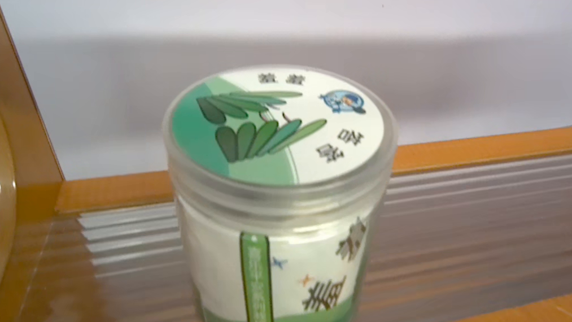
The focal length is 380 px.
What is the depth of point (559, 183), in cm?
25.4
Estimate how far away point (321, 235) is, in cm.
11.8
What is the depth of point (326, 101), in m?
0.145
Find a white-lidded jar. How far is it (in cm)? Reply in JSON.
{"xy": [279, 137], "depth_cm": 12.6}
